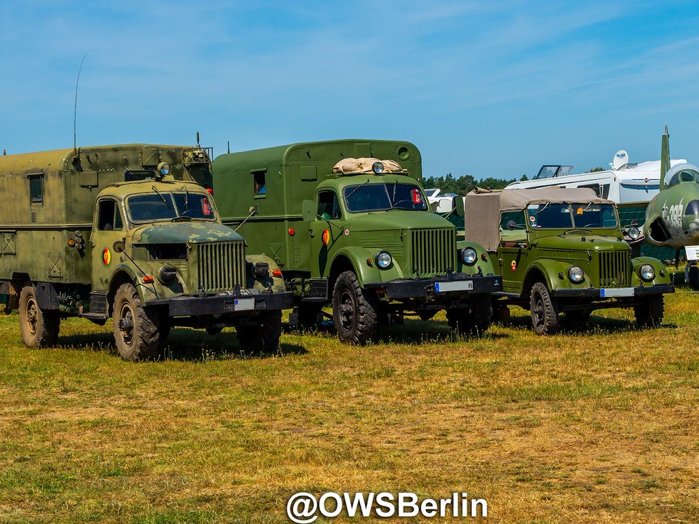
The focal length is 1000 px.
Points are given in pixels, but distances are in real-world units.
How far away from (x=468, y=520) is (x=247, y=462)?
2193mm

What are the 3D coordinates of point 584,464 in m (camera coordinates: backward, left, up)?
(-7.36, -1.74, -1.50)

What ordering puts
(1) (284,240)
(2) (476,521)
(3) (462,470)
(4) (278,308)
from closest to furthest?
1. (2) (476,521)
2. (3) (462,470)
3. (4) (278,308)
4. (1) (284,240)

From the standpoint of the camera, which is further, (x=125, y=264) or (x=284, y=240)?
(x=284, y=240)

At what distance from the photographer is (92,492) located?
6.93 meters

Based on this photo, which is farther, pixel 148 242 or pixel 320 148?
pixel 320 148

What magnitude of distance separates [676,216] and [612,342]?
1057cm

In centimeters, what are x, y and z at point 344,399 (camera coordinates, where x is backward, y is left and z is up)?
(-1043, 5, -144)

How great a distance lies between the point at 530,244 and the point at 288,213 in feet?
13.1

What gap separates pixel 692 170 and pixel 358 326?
46.8 ft

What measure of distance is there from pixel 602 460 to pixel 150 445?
12.1 feet

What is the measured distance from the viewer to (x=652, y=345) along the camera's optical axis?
1384 cm

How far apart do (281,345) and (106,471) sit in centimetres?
760

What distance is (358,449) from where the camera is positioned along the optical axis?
806cm

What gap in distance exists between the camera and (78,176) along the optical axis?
14923 mm

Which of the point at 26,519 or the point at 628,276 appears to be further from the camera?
the point at 628,276

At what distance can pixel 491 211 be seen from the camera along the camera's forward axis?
59.7 feet

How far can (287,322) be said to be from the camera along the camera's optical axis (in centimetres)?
1912

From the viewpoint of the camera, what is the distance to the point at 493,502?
6.36m

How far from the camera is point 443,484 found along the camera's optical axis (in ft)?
22.4

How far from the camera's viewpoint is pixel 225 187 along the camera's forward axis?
17346mm

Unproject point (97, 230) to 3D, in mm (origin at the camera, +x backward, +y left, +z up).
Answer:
(-14489, 3651, 464)

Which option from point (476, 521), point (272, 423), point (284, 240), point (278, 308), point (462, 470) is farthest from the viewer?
point (284, 240)
